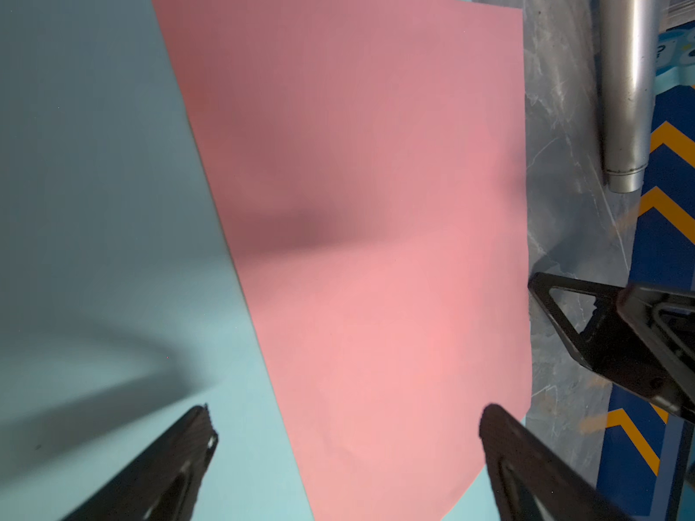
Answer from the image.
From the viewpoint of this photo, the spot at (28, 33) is 7cm away.
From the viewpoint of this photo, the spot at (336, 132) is 12cm away.
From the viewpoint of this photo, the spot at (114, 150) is 8cm away.
